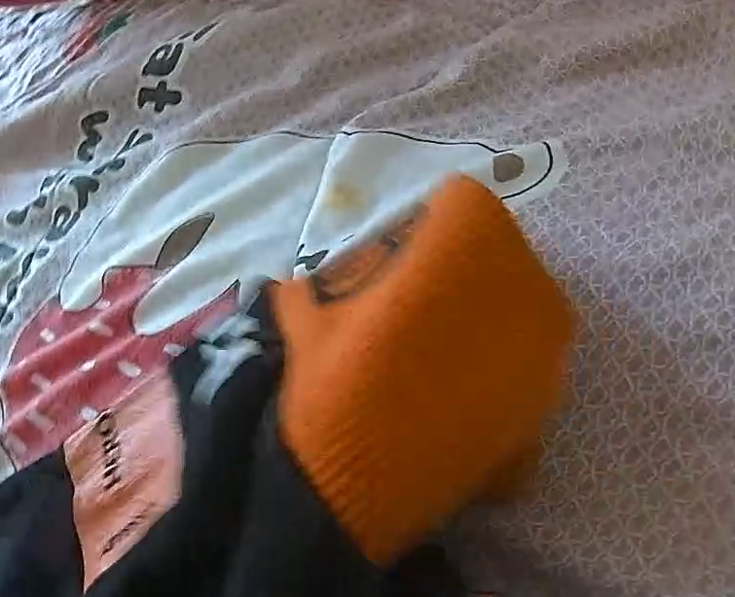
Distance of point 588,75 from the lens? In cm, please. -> roughly 15.9 centimetres
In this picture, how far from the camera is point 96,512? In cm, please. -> roughly 12.3 centimetres
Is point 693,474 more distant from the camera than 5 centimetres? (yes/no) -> yes
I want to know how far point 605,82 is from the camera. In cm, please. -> roughly 15.5 centimetres
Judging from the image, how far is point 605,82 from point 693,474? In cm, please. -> roughly 11.0 centimetres
